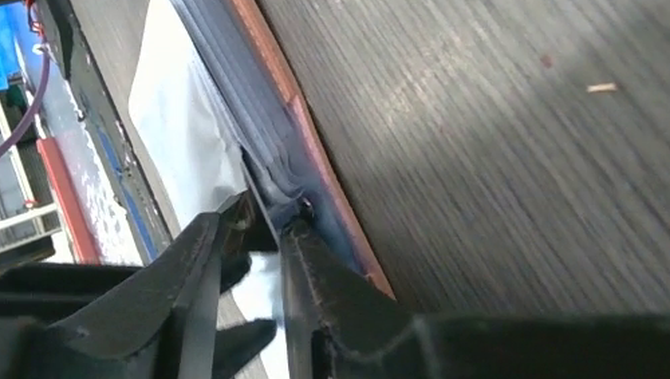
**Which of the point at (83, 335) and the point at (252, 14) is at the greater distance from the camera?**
the point at (252, 14)

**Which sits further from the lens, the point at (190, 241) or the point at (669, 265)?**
the point at (190, 241)

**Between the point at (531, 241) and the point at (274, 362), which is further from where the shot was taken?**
the point at (274, 362)

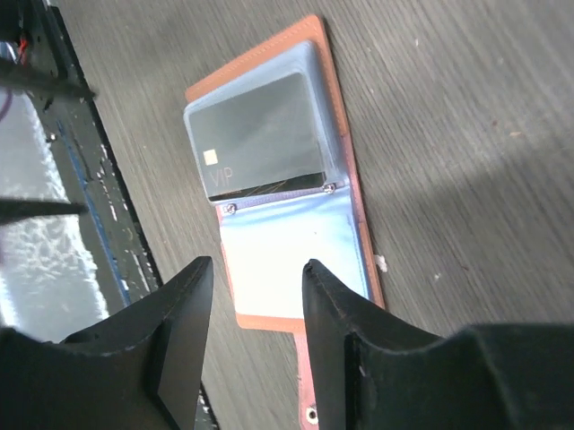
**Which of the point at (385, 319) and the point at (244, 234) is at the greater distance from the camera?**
the point at (244, 234)

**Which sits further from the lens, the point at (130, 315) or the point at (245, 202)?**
the point at (245, 202)

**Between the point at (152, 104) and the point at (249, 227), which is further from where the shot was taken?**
the point at (152, 104)

